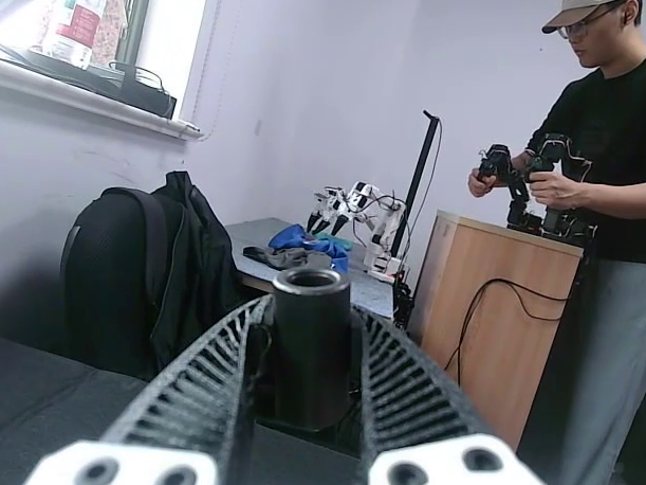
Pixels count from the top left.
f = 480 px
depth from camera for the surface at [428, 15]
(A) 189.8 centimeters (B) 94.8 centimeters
A
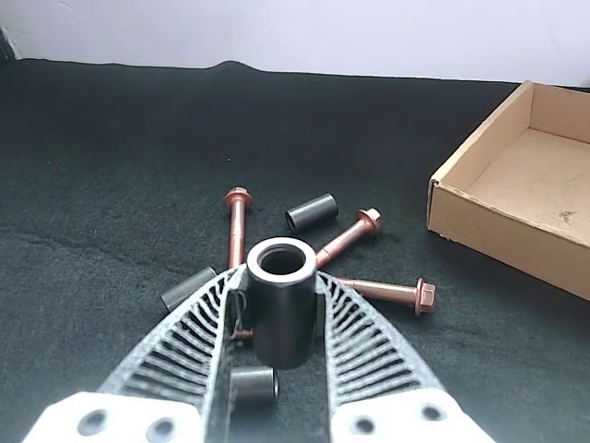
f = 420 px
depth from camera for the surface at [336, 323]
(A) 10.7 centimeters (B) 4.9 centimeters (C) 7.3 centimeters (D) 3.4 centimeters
A
